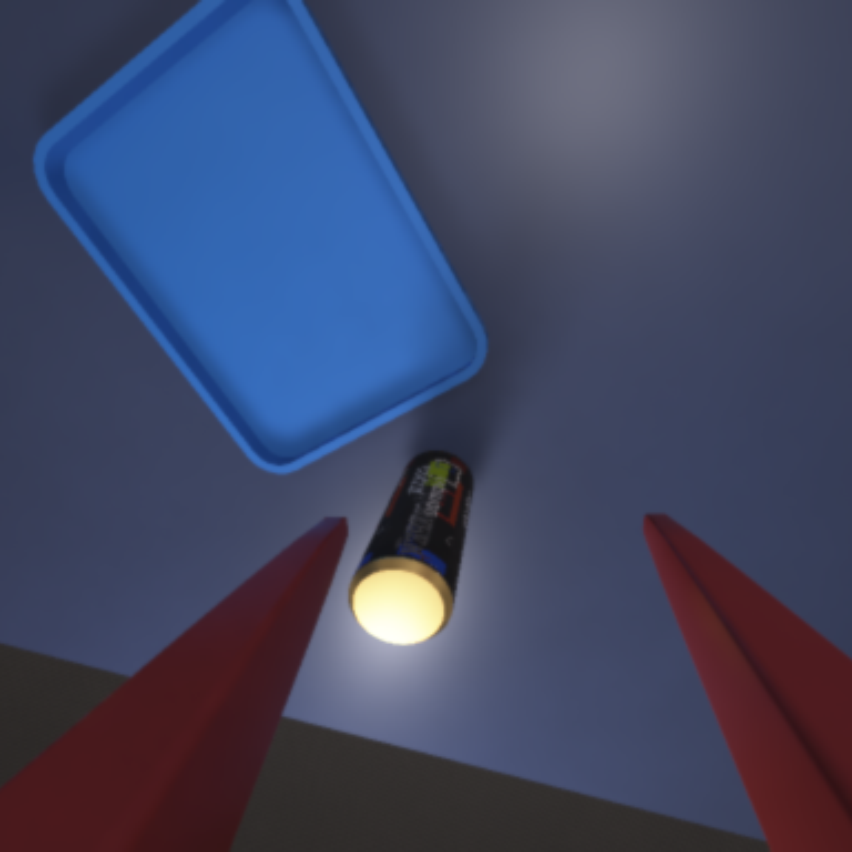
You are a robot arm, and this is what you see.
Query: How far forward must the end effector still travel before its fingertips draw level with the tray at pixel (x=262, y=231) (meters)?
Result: 0.202 m.
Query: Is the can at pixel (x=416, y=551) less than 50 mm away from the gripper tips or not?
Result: Nope.
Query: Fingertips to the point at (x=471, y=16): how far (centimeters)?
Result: 27.4 cm.
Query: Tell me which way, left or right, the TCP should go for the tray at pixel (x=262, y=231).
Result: Left.
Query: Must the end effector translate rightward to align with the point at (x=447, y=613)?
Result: Nope.
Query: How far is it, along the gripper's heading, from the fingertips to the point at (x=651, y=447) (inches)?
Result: 7.5 in.
